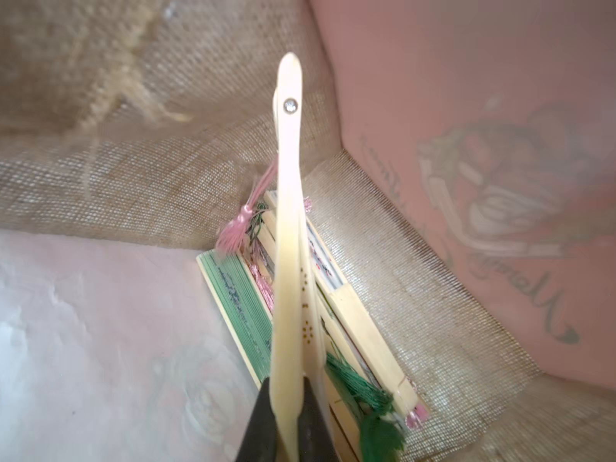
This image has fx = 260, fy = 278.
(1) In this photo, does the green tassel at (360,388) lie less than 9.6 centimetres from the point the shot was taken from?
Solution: No.
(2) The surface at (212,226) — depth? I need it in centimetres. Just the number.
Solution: 23.8
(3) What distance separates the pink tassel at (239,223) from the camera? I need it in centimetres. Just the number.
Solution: 25.0
